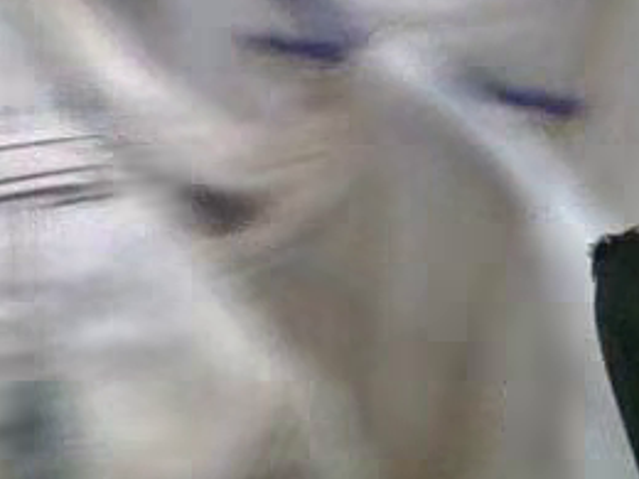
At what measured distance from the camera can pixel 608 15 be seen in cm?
33.3

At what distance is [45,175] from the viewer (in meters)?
0.182

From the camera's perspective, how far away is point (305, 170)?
9.82 inches

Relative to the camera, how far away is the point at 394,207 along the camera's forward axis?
9.71 inches

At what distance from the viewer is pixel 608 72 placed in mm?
339
